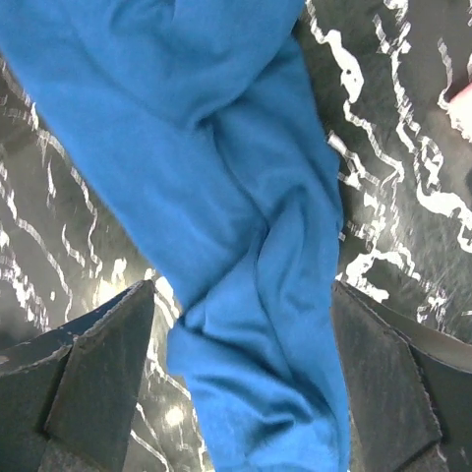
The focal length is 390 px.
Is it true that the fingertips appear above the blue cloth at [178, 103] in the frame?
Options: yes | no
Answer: no
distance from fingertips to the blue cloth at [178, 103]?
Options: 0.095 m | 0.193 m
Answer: 0.193 m
